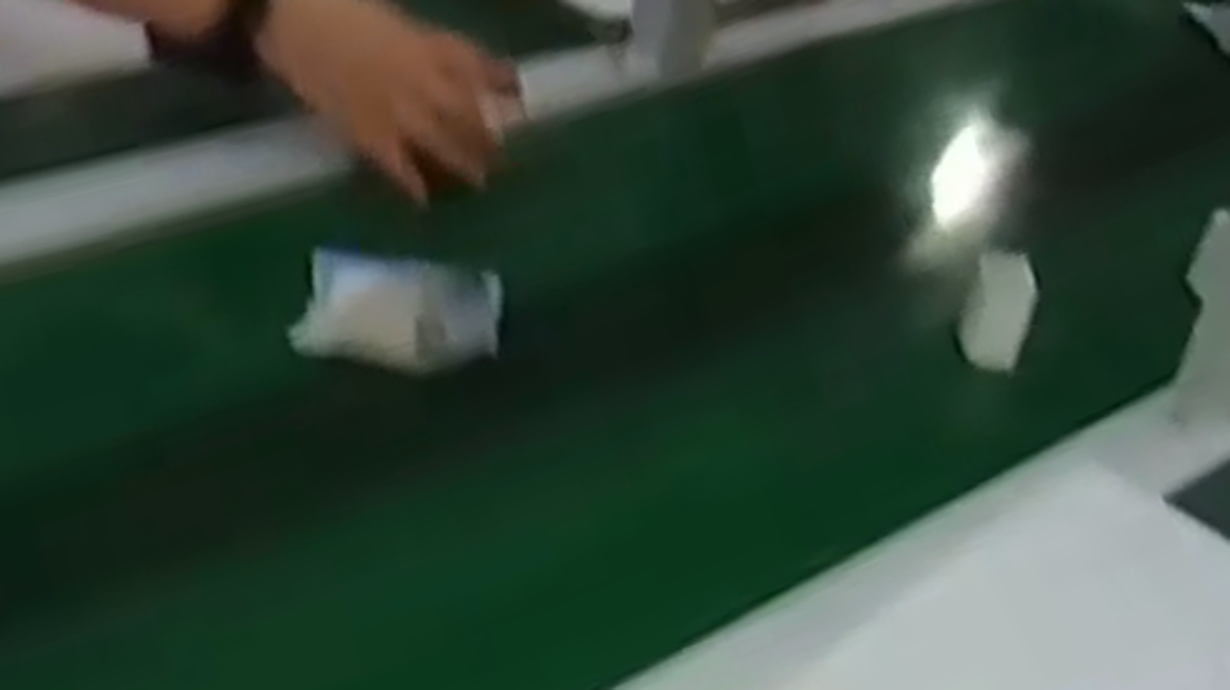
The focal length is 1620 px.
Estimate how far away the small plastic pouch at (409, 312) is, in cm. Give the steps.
Edge pixels: (306, 302), (499, 333)
Real size ~ 10.0 cm
Size in pixels = sqrt((499 - 306)**2 + (333 - 302)**2) = 195 px
Distance = focal length * real size / size in pixels = 1620 * 10.0 / 195 = 83.1 cm
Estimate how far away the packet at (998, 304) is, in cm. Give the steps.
Edge pixels: (1018, 251), (979, 370)
Real size ~ 6.8 cm
Size in pixels = sqrt((1018 - 979)**2 + (370 - 251)**2) = 125 px
Distance = focal length * real size / size in pixels = 1620 * 6.8 / 125 = 88.1 cm
